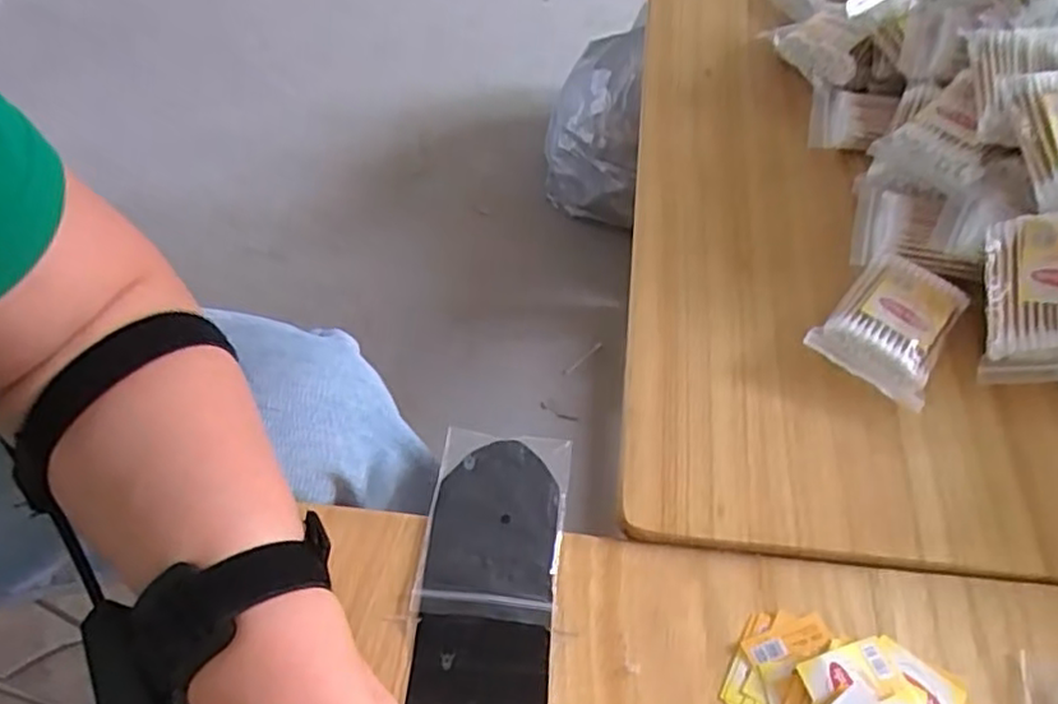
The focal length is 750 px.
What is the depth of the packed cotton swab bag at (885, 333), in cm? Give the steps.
Edge pixels: (806, 333), (922, 406)
True span ≈ 7.4 cm
Span in the image = √((922 - 806)² + (406 - 333)²) = 137 px
Distance = focal length × true span / span in the image = 750 × 7.4 / 137 = 40.5 cm
